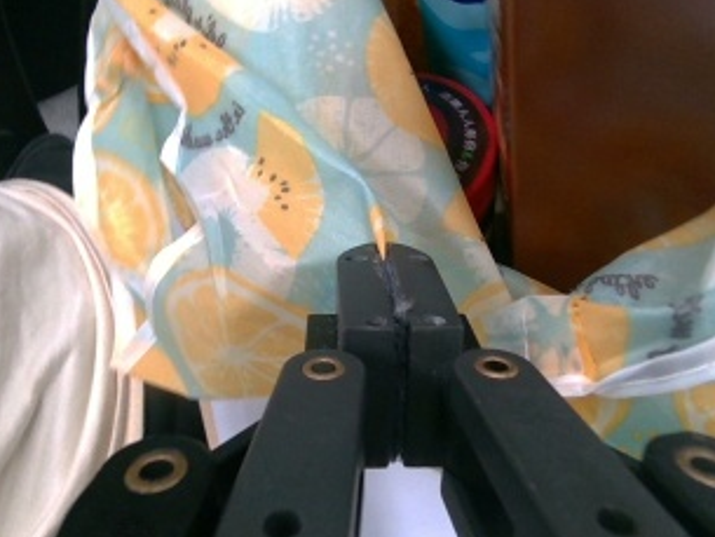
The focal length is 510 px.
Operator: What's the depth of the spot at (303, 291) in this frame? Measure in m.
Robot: Depth: 0.116 meters.
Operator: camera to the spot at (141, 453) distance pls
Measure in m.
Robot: The depth is 0.060 meters.
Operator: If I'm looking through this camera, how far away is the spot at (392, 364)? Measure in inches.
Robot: The spot at (392, 364) sits about 3.2 inches away.
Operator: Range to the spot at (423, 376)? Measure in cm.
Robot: Maybe 8.2 centimeters.
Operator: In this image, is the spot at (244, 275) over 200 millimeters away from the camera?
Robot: nope
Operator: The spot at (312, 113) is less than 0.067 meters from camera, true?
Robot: nope
